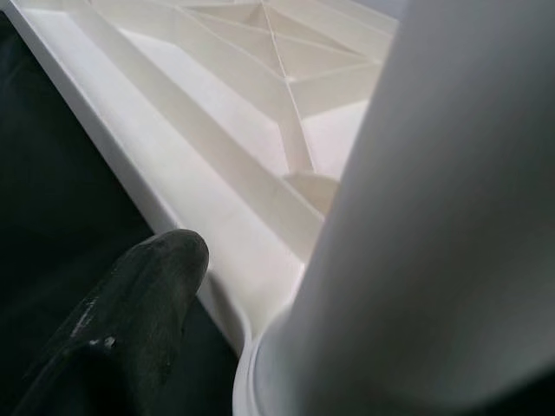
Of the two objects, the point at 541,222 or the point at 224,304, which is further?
the point at 224,304

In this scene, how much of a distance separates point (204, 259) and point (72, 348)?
4.2 cm

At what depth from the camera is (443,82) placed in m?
0.087

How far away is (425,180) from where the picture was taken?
8.7 centimetres

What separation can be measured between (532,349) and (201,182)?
0.422ft

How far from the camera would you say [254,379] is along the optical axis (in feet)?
0.283

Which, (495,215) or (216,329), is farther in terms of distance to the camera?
(216,329)

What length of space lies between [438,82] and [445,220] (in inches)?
1.62

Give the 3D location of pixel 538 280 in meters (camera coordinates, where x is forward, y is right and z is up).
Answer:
(0.072, 0.053, -0.016)

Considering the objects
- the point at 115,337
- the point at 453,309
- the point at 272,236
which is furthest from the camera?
the point at 272,236

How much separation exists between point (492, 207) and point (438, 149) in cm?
2.6

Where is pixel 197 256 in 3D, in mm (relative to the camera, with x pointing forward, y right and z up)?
(91, -21, -13)

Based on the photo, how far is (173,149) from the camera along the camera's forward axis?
0.536ft

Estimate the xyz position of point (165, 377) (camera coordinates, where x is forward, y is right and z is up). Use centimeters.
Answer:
(6.9, -2.2, -3.4)

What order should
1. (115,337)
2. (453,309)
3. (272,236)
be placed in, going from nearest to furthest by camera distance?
1. (115,337)
2. (453,309)
3. (272,236)

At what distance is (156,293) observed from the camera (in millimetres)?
68

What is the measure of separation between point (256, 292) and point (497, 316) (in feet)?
0.210

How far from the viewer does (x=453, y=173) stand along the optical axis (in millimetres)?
79

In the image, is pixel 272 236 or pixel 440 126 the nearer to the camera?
pixel 440 126

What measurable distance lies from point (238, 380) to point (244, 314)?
0.064ft

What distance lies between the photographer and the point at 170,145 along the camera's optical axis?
16.4cm

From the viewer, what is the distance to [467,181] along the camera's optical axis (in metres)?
0.057

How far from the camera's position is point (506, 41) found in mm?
70
